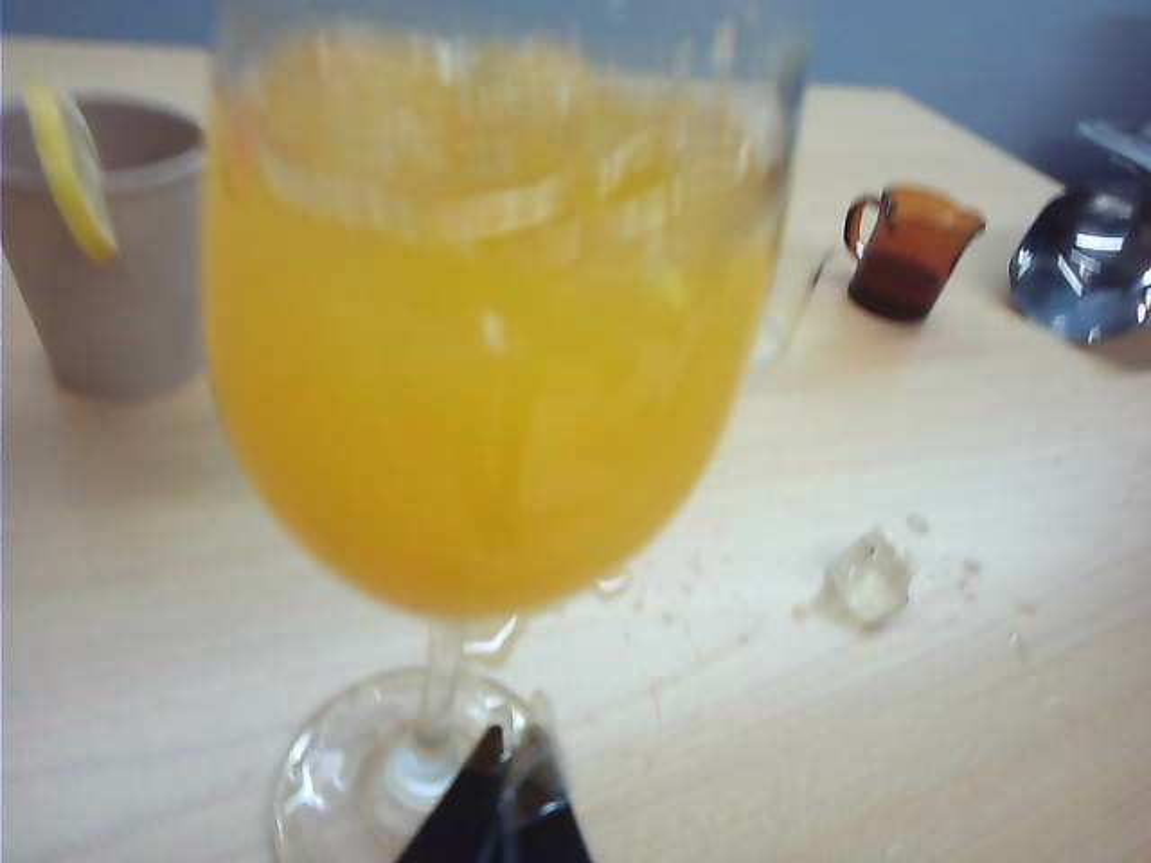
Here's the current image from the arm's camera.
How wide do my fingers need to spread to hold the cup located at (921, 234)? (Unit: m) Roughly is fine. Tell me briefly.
Something like 0.07 meters.
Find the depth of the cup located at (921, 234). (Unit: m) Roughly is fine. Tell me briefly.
Estimated at 0.45 meters.
